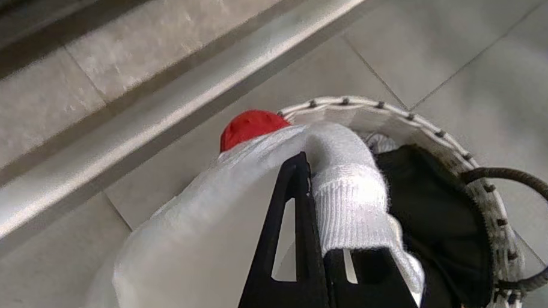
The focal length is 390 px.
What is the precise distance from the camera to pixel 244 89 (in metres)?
0.790

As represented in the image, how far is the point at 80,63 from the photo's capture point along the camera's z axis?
483mm

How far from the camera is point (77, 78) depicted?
47.6 centimetres

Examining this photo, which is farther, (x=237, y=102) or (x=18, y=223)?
(x=237, y=102)

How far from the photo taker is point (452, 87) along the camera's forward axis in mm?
894

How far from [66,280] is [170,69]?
1.373ft

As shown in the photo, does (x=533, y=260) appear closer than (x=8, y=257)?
No

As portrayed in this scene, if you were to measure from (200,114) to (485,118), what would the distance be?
630mm

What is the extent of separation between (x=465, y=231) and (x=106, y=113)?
44.2 cm

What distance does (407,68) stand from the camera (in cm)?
89.0

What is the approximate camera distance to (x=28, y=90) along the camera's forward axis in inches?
18.19

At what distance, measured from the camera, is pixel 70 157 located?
1.818 feet

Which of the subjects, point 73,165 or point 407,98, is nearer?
point 73,165

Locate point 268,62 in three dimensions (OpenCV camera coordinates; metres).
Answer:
(-0.009, -0.177, 0.773)

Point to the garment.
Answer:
(349, 213)

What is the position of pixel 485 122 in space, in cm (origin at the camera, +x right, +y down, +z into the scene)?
(47.4, -7.1, 87.8)

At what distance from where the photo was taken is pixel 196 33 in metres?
0.522

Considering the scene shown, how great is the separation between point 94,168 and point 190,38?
0.939ft
